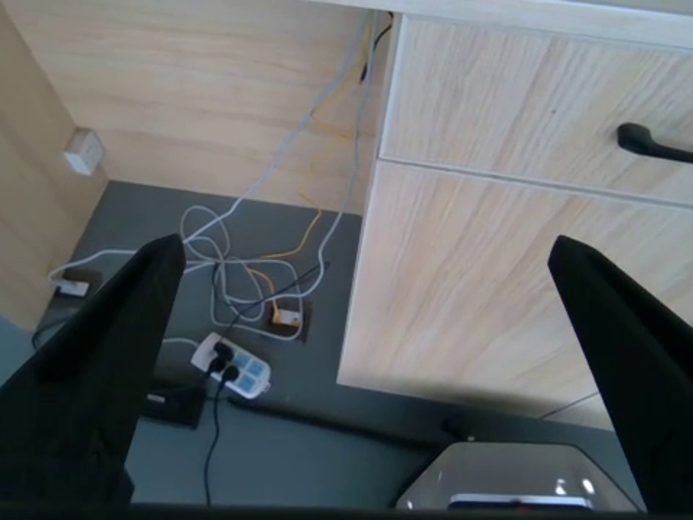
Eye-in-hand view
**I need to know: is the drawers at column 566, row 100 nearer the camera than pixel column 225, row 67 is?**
Yep

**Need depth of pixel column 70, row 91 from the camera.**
Pixel column 70, row 91 sits 970 mm from the camera.

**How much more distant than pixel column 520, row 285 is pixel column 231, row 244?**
Along the depth axis, pixel column 231, row 244 lies beyond pixel column 520, row 285 by 613 mm.

